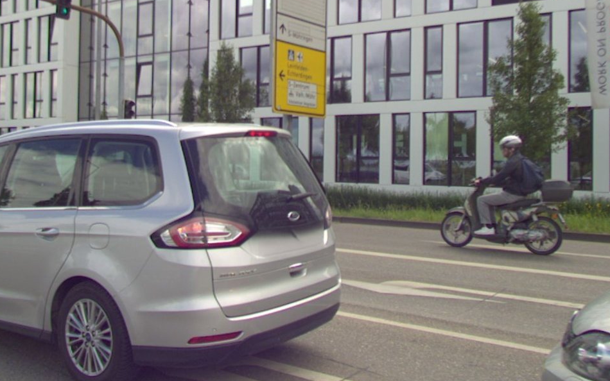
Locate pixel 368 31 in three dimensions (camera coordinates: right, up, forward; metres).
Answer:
(2.74, 6.78, 28.26)

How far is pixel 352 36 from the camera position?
2857cm

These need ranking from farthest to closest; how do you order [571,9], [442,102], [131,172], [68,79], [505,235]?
1. [68,79]
2. [442,102]
3. [571,9]
4. [505,235]
5. [131,172]

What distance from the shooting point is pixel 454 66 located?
2649 cm

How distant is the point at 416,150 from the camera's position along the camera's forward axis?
27320 millimetres

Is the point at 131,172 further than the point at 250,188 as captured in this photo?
Yes

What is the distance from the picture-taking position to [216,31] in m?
32.4

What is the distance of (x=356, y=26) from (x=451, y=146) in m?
6.64

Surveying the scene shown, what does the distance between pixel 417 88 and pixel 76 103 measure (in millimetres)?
22690

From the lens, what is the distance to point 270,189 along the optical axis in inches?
159

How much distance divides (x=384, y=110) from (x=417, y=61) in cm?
238

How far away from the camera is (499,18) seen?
25718 millimetres

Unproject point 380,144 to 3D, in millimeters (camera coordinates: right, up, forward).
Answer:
(3192, 1945, 28059)

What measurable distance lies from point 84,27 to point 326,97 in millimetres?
28146

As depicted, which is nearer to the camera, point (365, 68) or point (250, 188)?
point (250, 188)

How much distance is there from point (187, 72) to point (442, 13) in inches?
570

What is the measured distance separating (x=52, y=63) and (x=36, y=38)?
8.07 ft

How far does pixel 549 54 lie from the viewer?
19.6 meters

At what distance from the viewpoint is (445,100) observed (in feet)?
87.6

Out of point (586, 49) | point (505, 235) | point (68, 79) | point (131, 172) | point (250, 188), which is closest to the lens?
point (250, 188)

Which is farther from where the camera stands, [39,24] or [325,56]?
[39,24]

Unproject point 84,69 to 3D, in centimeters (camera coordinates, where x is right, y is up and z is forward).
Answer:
(-1424, 759, 3977)

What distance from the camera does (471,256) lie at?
9.43 metres
